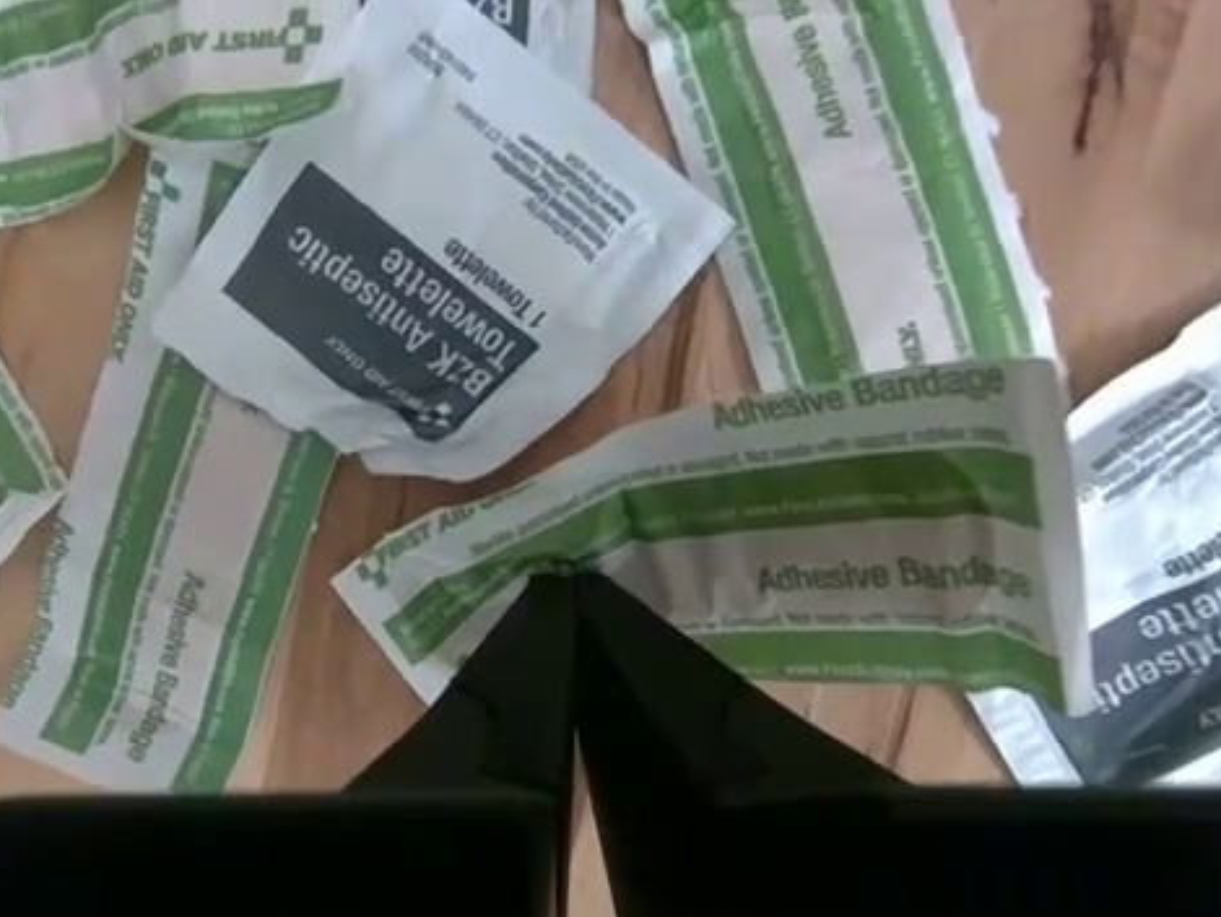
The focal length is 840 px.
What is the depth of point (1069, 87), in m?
0.081
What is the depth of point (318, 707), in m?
0.097
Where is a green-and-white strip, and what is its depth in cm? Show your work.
Pixel: (830, 120)
Edges: (734, 213), (991, 120)
Span in the image = √((991 − 734)² + (213 − 120)²) = 273 px
Physical span ≈ 2.6 cm
Depth = focal length × physical span / span in the image = 840 × 2.6 / 273 = 8.0 cm
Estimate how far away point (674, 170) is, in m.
0.084
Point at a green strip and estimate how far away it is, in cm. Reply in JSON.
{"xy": [915, 76], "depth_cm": 8.1}
